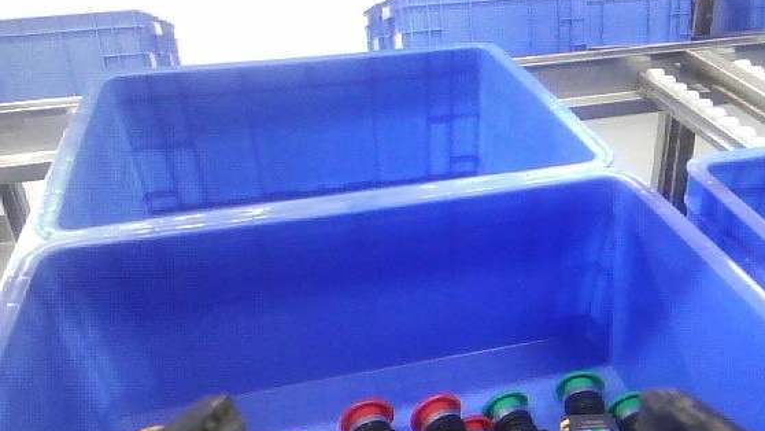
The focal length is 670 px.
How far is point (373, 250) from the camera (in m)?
0.488
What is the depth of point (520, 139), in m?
0.684
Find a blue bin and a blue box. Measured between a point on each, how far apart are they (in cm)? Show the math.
Blue bin: at (169, 147), depth ≈ 73.2 cm
Blue box: at (56, 55), depth ≈ 129.9 cm
Difference across the image ≈ 52.7 cm
Depth difference = 129.9 - 73.2 = 56.7 cm
Total distance = √(difference across the image² + depth difference²) = √(52.7² + 56.7²) = 77.4 cm
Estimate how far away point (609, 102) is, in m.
1.201
